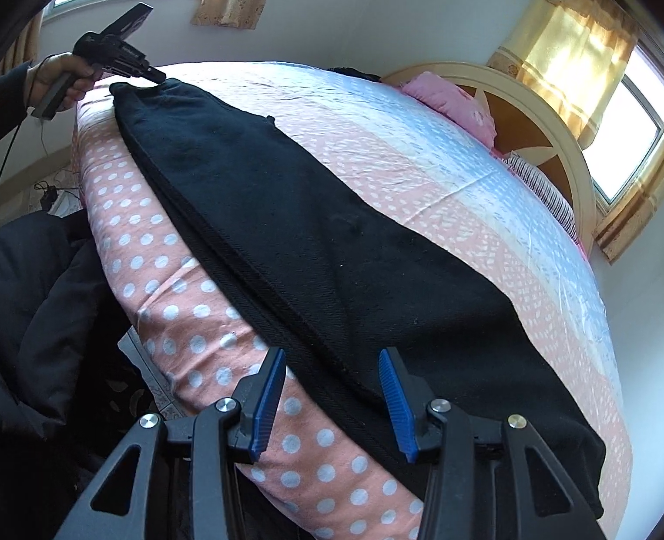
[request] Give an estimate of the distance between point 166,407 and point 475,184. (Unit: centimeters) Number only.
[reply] 92.3
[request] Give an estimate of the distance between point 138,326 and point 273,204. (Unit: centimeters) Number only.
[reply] 13.5
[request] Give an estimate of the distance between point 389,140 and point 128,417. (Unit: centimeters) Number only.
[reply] 56.7
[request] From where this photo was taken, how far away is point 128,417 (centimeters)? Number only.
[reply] 17.5
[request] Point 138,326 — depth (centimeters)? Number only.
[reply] 12.9
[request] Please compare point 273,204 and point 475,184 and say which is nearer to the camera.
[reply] point 273,204
